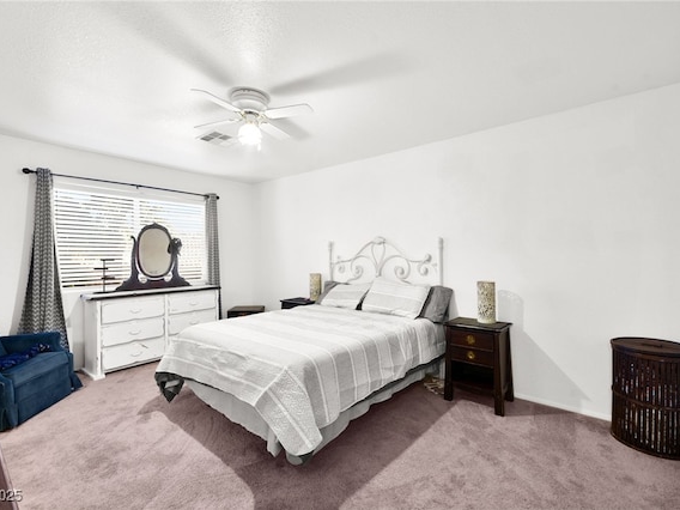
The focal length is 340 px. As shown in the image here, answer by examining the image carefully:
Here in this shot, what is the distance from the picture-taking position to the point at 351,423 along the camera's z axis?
278 centimetres

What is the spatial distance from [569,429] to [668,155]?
219 centimetres

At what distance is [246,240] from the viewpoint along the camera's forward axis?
19.2ft

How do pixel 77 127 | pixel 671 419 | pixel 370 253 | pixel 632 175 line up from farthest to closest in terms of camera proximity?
pixel 370 253 > pixel 77 127 > pixel 632 175 > pixel 671 419

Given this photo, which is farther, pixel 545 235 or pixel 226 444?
pixel 545 235

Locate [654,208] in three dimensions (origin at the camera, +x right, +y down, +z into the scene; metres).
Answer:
(2.39, -0.35, 2.63)

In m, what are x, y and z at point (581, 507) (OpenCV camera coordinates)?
(1.29, 1.34, 1.84)

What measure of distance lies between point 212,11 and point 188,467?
268 centimetres

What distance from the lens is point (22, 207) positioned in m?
3.63

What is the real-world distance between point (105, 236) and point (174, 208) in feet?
3.18

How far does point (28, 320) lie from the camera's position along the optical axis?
3.59m

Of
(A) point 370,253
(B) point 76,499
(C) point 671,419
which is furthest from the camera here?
(A) point 370,253

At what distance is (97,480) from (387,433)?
6.24 ft

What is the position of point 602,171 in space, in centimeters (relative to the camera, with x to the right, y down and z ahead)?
(215, -68, 282)

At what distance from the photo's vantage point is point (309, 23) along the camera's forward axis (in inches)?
73.3

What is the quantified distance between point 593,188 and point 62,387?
16.7ft

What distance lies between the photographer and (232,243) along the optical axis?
18.5ft

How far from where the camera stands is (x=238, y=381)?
2368 mm

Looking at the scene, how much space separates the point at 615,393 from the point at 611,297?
74 cm

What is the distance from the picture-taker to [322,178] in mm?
4881

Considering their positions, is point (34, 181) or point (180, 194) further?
point (180, 194)

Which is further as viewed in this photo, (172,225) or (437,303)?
(172,225)

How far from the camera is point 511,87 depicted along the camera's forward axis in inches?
102
